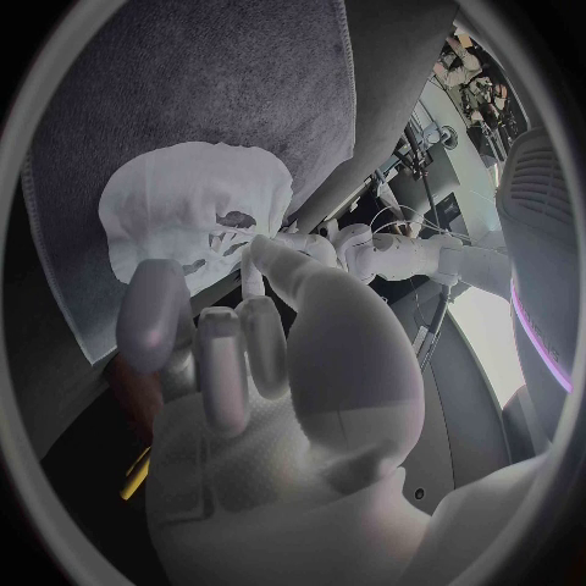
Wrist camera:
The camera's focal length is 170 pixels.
Of the spot at pixel (215, 211) and the spot at pixel (188, 162), the shallower in depth is the spot at pixel (188, 162).
Of the pair the spot at pixel (191, 253) and the spot at pixel (272, 217), the one farther out is the spot at pixel (272, 217).
In this photo, of the spot at pixel (263, 147) and the spot at pixel (390, 180), the one closer to the camera is the spot at pixel (263, 147).
Seen from the camera, the spot at pixel (271, 194) lies at a depth of 7.1 inches.
